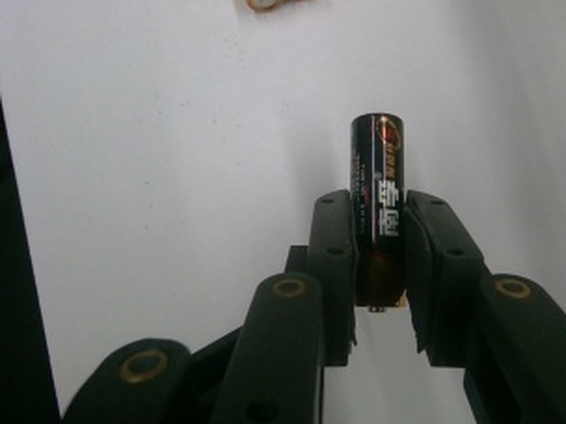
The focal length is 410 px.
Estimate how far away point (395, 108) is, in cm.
14.5
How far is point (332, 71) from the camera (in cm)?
14.5
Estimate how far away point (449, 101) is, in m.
0.15
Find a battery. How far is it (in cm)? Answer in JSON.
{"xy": [377, 127], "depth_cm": 10.2}
